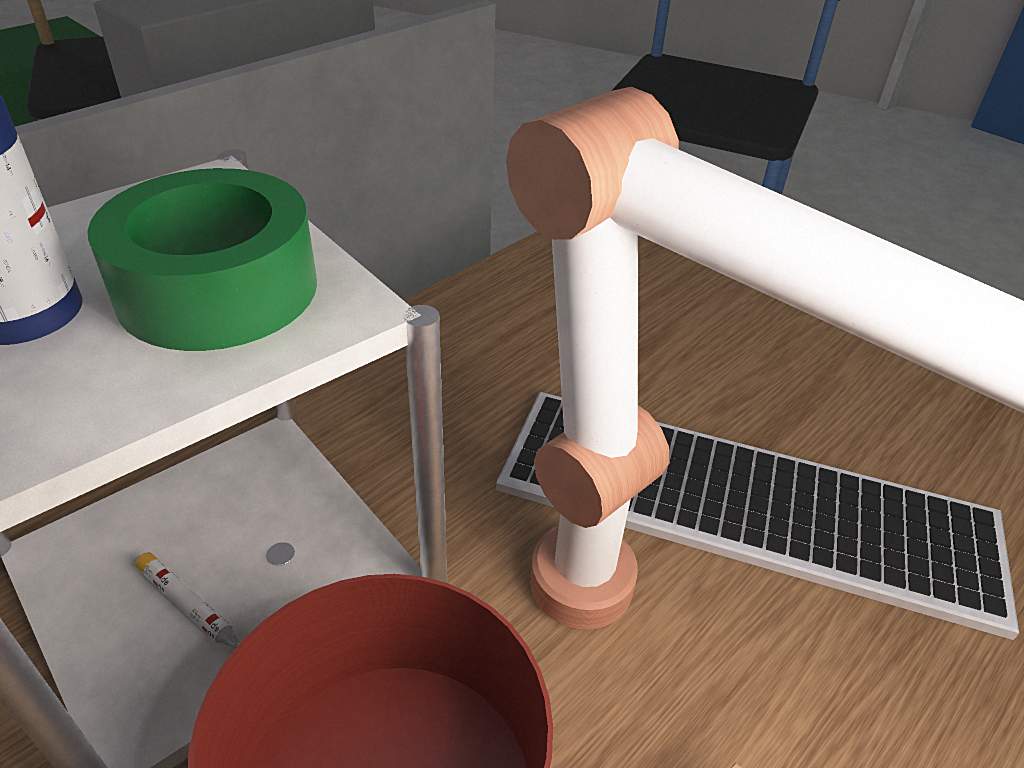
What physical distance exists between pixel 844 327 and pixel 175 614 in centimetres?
50.9

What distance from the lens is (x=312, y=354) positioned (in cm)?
42.5

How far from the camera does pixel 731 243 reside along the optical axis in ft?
1.314

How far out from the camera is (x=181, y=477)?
703mm

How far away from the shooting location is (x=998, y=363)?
14.87 inches

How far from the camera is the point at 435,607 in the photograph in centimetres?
53.4

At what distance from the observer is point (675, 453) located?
2.446 feet

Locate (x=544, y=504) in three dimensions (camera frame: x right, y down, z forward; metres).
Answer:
(0.029, 0.108, 0.716)

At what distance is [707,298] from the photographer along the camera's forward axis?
96.2 centimetres

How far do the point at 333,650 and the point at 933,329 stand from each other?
42.5 centimetres

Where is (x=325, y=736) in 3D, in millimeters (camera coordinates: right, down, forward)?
(-129, 244, 551)

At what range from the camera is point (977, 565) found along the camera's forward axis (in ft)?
2.187

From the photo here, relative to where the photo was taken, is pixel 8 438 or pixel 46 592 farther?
pixel 46 592

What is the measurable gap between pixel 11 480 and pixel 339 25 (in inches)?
55.75

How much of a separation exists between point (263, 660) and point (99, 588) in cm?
19.8

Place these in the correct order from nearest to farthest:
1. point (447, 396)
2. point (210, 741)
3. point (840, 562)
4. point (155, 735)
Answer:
point (210, 741) → point (155, 735) → point (840, 562) → point (447, 396)

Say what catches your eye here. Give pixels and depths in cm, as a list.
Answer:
- keyboard [809,523]: 68.9 cm
- coin [280,554]: 64.4 cm

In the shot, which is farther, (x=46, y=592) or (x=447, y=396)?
(x=447, y=396)
